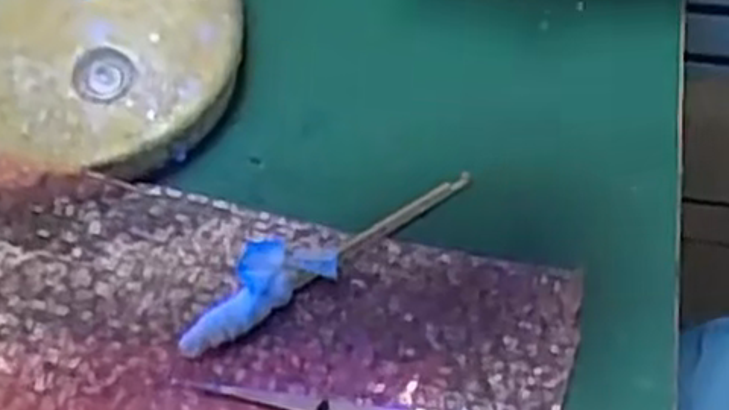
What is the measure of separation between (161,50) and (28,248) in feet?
0.355

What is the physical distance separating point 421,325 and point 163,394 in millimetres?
107

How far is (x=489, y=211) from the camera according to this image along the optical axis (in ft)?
1.542

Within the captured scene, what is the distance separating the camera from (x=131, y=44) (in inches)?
19.85

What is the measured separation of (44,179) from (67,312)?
0.062 meters

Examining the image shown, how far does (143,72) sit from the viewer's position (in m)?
0.501

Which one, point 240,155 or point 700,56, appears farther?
point 700,56

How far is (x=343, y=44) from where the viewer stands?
0.548m

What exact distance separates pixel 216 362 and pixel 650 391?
174 millimetres

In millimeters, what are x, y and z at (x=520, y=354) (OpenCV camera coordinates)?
(62, 60, 426)

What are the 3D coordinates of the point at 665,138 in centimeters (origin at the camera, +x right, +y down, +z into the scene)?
(14.8, -3.2, 51.3)

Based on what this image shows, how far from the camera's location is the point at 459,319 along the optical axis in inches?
17.38

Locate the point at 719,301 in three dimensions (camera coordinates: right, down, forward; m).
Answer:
(0.469, 0.128, 1.391)

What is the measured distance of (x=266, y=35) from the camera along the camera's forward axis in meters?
0.541

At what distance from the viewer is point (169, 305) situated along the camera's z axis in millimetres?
463

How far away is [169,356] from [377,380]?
0.287 ft

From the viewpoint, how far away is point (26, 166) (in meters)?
0.485

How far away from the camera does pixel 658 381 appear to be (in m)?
0.415

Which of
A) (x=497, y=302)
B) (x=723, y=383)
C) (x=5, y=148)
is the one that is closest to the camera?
(x=497, y=302)

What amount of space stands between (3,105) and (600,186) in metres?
0.276

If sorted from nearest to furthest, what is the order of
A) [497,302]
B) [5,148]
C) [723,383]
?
[497,302] < [5,148] < [723,383]

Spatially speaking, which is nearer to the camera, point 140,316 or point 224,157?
point 140,316

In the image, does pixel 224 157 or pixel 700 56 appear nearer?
pixel 224 157
